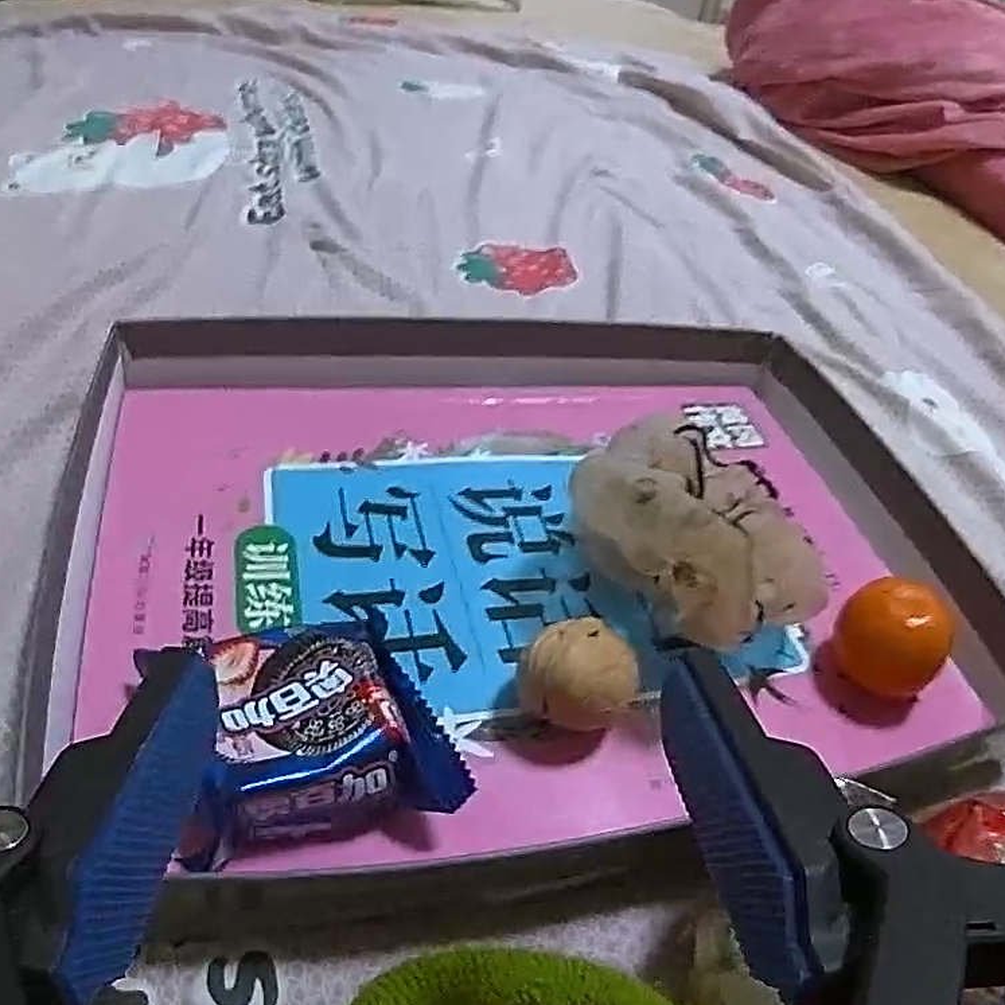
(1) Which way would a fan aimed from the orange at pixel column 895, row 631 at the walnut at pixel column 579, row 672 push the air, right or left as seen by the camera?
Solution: left
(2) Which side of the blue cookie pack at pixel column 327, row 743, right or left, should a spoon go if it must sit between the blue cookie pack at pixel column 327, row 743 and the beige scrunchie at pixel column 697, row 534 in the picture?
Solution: right
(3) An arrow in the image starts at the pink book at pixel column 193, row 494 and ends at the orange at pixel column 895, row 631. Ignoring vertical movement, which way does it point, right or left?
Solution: right
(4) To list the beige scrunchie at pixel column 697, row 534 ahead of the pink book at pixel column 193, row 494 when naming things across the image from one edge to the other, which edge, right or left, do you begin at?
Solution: right
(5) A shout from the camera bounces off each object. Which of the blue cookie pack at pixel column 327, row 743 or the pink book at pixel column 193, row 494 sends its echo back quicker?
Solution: the blue cookie pack
